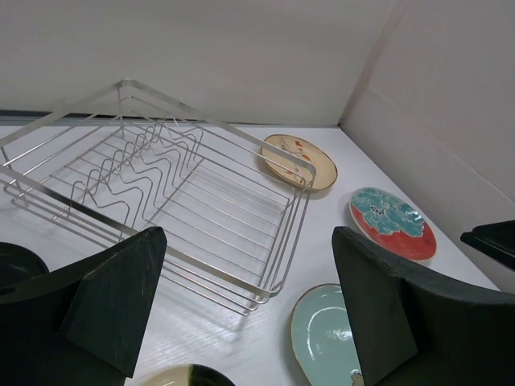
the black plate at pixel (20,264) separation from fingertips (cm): 37.9
